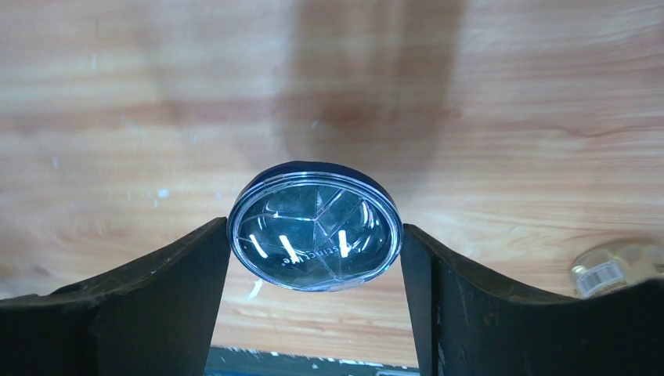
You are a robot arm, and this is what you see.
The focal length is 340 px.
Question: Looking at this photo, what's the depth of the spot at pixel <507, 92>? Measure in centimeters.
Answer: 14.0 centimeters

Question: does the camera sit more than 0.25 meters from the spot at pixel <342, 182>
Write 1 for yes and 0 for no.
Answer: 0

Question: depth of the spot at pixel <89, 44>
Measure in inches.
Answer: 6.1 inches

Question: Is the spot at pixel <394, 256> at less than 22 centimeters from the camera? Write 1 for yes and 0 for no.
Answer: 1

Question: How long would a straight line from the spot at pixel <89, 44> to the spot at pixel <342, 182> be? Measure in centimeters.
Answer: 13.8 centimeters

